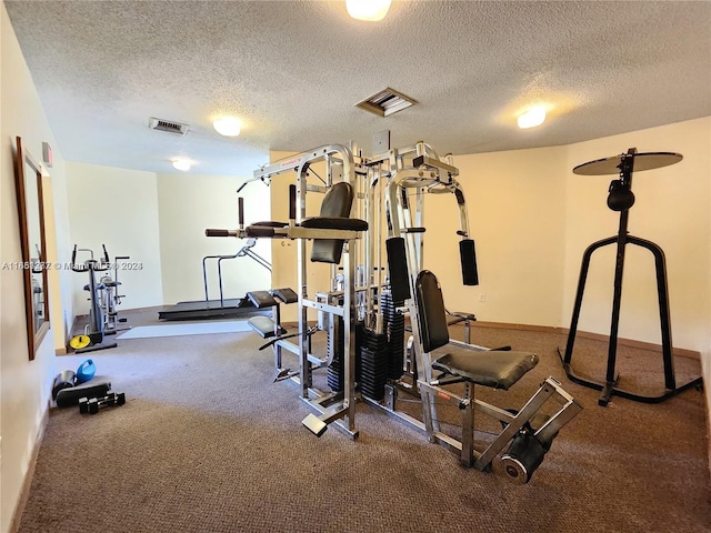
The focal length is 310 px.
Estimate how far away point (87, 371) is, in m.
2.68
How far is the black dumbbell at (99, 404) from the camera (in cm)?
229.9
